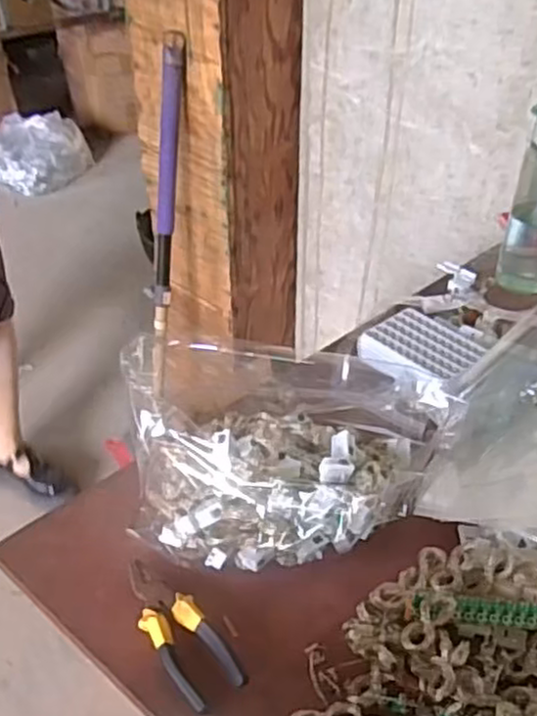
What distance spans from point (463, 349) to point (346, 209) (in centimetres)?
61.7

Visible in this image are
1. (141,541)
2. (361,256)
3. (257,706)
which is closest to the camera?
(257,706)

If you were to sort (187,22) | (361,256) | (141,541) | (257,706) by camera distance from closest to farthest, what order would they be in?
(257,706) < (141,541) < (187,22) < (361,256)

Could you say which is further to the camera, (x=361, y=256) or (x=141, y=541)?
(x=361, y=256)

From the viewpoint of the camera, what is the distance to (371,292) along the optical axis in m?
1.407

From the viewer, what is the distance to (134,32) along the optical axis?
4.446 feet

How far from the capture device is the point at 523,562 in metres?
0.561

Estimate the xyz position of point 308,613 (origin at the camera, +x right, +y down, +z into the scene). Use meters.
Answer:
(0.032, 0.204, 0.547)

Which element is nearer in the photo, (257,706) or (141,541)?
(257,706)

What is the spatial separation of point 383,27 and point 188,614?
97.0 centimetres

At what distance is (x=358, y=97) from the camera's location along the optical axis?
1273mm

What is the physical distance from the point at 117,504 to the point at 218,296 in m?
0.866

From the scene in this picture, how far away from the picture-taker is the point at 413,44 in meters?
1.170

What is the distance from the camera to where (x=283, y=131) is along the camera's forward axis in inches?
54.41

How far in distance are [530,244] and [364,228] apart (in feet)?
1.524

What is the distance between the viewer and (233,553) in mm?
575

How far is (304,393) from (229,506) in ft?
0.406

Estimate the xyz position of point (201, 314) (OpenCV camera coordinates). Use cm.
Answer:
(-13.6, -7.7, 155.9)

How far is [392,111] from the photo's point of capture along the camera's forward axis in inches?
48.61

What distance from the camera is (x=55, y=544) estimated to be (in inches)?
24.40

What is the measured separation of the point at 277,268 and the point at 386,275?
0.861 ft

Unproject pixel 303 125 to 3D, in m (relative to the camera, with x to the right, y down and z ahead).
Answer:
(0.067, -0.392, 1.381)
